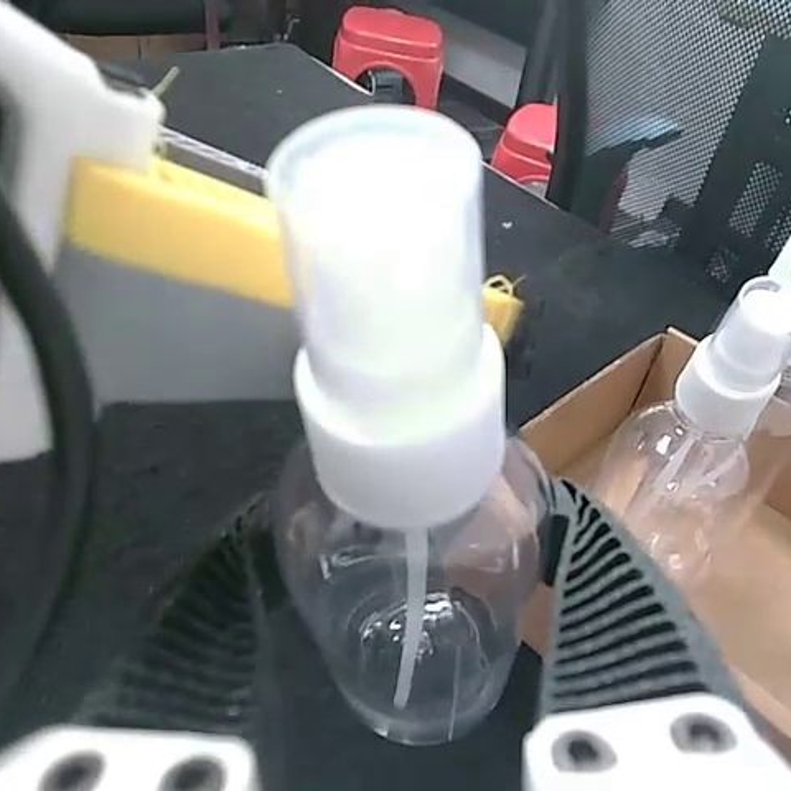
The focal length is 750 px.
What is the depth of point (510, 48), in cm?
226.4
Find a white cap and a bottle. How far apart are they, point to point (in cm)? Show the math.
White cap: at (729, 378), depth ≈ 19.9 cm
Bottle: at (411, 510), depth ≈ 10.5 cm
Difference in the image plane ≈ 8.3 cm
Depth difference = 19.9 - 10.5 = 9.4 cm
Total distance = √(difference in the image plane² + depth difference²) = √(8.3² + 9.4²) = 12.5 cm
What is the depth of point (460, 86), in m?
2.404
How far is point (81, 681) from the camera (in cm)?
22.5
